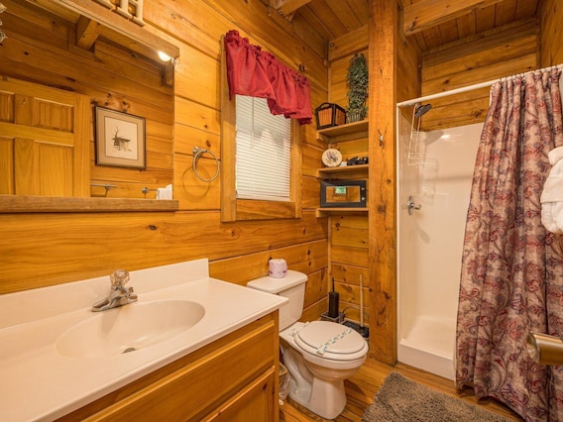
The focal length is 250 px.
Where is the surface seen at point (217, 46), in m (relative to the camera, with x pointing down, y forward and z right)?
(-0.97, 1.48, -0.38)

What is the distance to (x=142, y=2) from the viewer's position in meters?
1.10

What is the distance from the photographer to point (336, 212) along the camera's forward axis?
2.44m

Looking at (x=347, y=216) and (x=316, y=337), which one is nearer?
(x=316, y=337)

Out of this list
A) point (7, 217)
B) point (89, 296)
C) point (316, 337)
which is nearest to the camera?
point (7, 217)

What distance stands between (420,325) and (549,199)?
1562 mm

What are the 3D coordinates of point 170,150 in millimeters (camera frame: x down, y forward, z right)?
(-303, 1245, -553)

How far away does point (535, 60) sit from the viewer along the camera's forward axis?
6.54 ft

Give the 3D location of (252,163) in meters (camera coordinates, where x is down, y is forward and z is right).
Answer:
(-0.32, 1.71, -0.20)

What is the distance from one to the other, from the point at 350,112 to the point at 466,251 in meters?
1.37

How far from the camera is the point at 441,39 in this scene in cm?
228

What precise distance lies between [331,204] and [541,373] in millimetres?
1568

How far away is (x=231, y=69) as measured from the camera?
1.46 metres

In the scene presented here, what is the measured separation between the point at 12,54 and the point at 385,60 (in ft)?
6.75

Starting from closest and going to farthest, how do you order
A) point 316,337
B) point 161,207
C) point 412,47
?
point 161,207 → point 316,337 → point 412,47

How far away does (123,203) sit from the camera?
3.43 feet

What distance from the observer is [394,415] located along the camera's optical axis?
4.68 feet

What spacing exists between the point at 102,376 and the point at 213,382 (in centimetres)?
34

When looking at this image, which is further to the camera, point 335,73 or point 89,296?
point 335,73

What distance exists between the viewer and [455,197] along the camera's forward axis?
2.31 metres

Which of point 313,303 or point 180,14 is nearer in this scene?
point 180,14

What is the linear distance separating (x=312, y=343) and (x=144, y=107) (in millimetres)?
1485

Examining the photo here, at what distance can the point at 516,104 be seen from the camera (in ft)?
4.96
